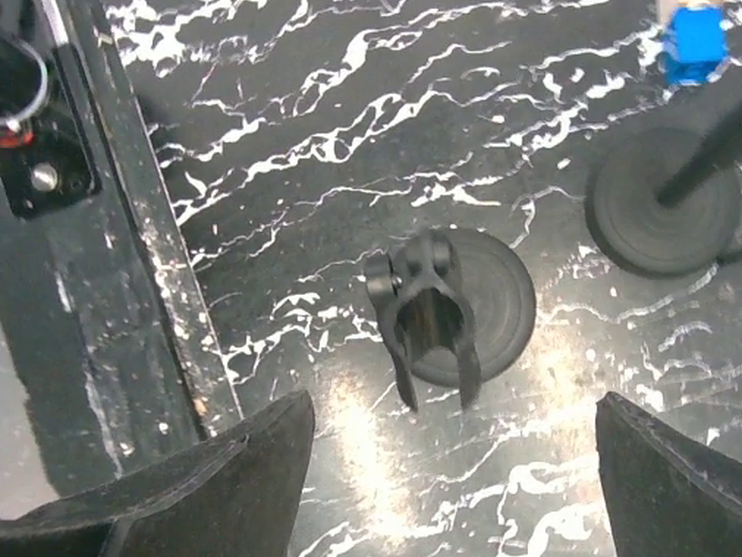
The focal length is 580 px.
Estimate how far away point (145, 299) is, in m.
0.44
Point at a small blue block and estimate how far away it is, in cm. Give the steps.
Position in the image: (694, 38)
Edge pixels: (665, 46), (726, 46)
Size in the image = 726 - 665 = 61 px
Physical size ≈ 4.1 cm
Depth = focal length · physical size / size in the image = 580 · 4.1 / 61 = 39.0 cm
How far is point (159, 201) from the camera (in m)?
0.44
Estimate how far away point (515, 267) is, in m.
0.42
